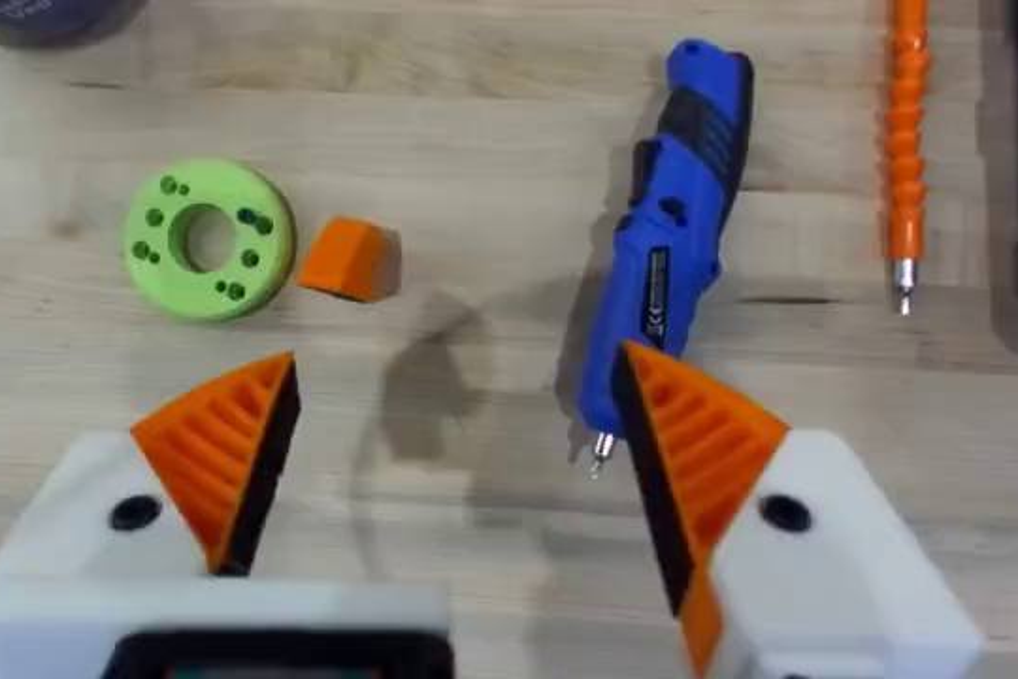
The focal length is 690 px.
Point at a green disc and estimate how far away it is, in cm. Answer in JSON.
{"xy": [198, 185], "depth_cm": 37.2}
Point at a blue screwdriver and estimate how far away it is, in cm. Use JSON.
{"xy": [689, 163], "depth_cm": 33.9}
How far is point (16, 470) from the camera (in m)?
0.40
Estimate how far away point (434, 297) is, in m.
0.38
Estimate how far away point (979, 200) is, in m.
0.37
